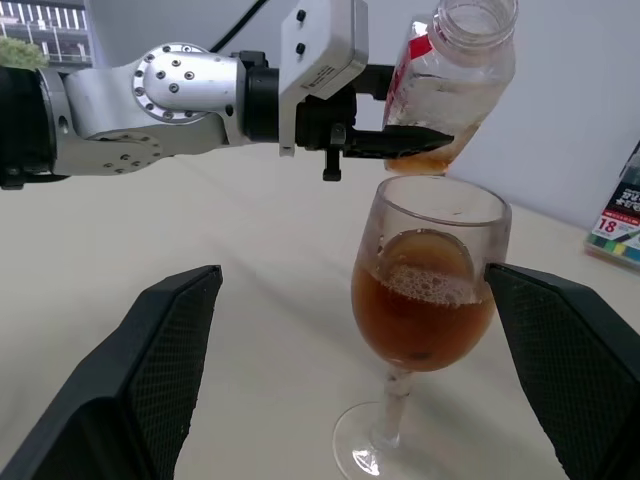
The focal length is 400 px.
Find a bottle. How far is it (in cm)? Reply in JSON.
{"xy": [454, 72], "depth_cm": 20.2}
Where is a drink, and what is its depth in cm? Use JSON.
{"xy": [423, 312], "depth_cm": 17.3}
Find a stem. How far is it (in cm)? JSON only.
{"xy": [385, 435], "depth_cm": 26.3}
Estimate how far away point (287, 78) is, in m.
0.217
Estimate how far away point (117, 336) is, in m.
0.069
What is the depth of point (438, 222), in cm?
16.5
